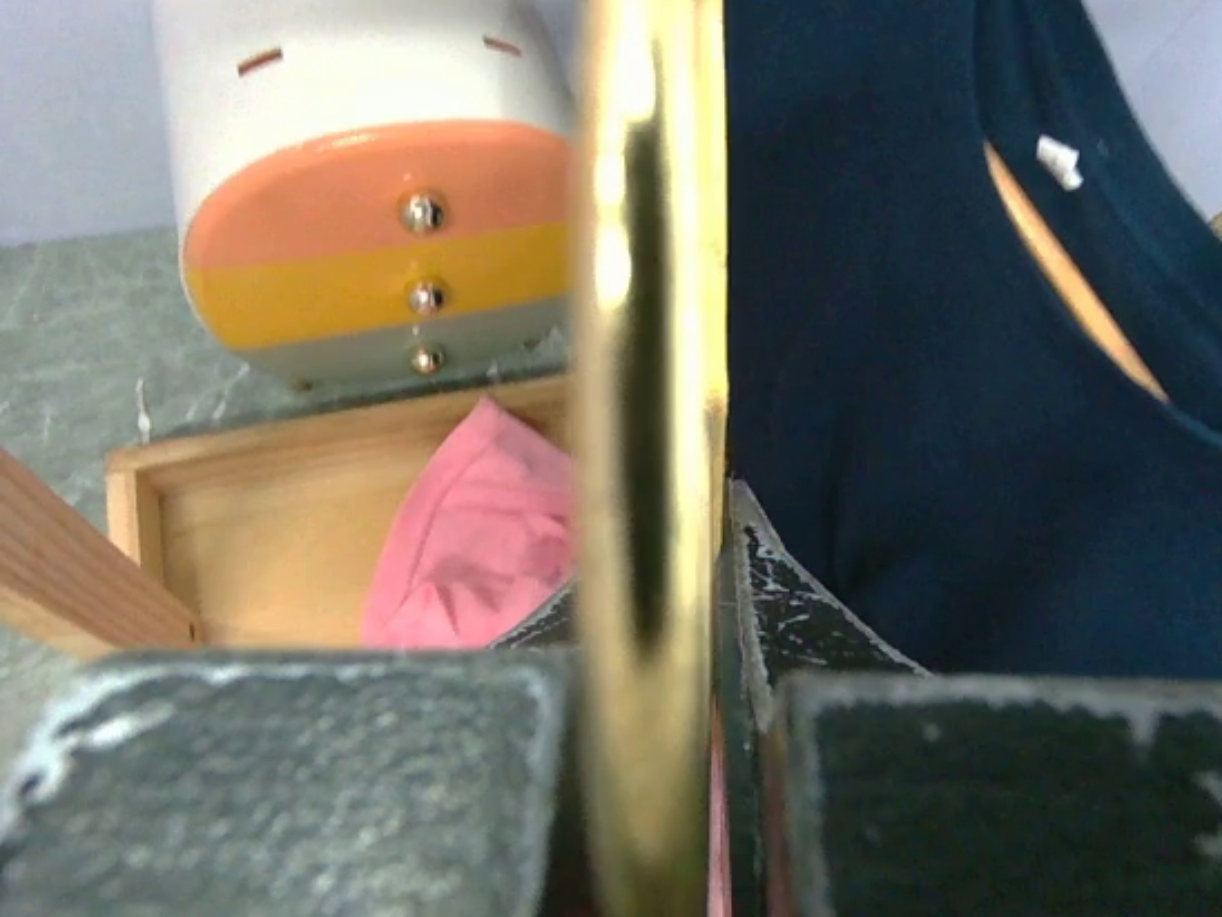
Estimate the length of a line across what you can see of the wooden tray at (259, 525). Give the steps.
Real size ~ 12.2 cm
Opposite edges: (330, 413), (362, 609)
Size in pixels = sqrt((362 - 330)**2 + (609 - 413)**2) = 199 px
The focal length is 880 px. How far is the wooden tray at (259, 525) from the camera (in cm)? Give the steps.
Depth = focal length * real size / size in pixels = 880 * 12.2 / 199 = 53.9 cm
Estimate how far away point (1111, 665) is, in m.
0.354
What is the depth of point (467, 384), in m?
0.615
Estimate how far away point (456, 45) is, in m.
0.430
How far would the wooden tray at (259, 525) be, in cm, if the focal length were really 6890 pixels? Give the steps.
Depth = focal length * real size / size in pixels = 6890 * 12.2 / 199 = 422.4 cm
